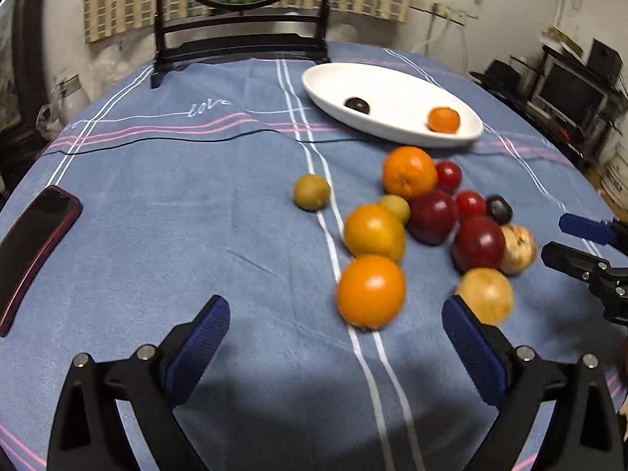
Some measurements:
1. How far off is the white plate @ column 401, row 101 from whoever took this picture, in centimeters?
37.6 cm.
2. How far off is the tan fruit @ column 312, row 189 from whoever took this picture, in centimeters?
18.7 cm.
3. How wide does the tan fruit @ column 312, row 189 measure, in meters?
0.026 m.
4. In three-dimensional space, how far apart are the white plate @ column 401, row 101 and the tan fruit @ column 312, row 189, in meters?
0.276 m.
